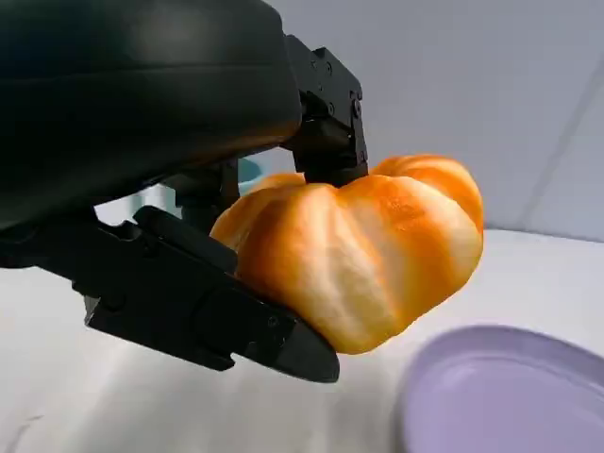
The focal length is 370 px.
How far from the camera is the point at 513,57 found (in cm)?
40.7

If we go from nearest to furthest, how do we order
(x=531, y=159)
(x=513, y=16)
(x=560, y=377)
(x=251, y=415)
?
(x=251, y=415)
(x=560, y=377)
(x=513, y=16)
(x=531, y=159)

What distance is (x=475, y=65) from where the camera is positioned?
1.358 feet

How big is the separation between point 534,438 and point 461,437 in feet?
0.157

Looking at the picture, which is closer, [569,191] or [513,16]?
[513,16]

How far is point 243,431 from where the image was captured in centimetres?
20.2

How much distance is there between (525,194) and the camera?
48.7cm

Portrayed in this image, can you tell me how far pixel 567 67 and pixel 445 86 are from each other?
0.132m

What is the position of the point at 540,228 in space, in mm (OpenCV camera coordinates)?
(322, 1, 510)

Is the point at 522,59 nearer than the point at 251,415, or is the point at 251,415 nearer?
the point at 251,415

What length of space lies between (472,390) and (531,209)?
0.342 metres

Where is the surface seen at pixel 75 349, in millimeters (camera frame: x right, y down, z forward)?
(-147, 78, 233)

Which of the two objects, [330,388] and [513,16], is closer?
[330,388]

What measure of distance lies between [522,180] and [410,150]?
0.504 ft

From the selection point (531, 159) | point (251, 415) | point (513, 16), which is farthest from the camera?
point (531, 159)

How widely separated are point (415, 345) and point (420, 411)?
61mm

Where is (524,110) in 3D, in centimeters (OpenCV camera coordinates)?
(25.6, -13.9, 43.4)

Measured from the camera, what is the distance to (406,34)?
0.405 meters

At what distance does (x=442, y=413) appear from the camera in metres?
0.228

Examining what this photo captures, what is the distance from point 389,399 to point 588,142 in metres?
0.419

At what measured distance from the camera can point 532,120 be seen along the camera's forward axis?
1.441ft

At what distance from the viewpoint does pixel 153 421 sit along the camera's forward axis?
200 mm

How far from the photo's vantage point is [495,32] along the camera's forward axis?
0.396 metres
